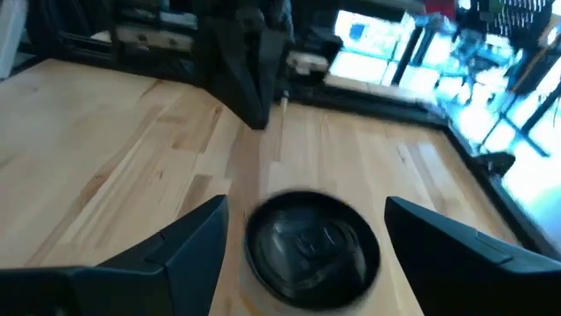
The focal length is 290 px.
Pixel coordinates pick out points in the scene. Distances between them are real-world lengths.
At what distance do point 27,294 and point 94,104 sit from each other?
460 millimetres

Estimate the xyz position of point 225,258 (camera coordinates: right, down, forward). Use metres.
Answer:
(-0.052, 0.094, 0.269)

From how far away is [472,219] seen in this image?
371 millimetres

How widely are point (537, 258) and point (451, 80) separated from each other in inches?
148.22

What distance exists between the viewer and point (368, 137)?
48.4cm

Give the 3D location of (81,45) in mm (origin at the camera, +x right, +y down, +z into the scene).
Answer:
(-356, -201, 518)

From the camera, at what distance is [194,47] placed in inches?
8.33

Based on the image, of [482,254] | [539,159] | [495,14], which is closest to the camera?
[482,254]

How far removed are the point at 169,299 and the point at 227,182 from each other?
28.7 cm

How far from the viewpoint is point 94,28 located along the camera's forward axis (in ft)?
1.90

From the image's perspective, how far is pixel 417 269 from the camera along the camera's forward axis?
0.08m

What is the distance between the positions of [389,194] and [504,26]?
2188mm

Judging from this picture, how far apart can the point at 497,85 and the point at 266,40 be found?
375.8 cm

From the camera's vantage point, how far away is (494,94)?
304.4cm

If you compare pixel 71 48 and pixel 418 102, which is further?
pixel 418 102

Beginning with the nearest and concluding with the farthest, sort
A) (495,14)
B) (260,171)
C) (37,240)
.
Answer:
(37,240)
(260,171)
(495,14)

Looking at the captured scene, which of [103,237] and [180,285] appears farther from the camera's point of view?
[103,237]

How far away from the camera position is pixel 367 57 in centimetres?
338.1

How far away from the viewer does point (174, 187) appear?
326mm

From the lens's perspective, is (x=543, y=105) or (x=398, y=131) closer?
(x=398, y=131)

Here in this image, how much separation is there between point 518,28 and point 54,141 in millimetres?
2529

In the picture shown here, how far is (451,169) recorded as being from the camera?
455mm

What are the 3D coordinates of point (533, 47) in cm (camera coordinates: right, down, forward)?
(172.9, -75.7, 191.1)
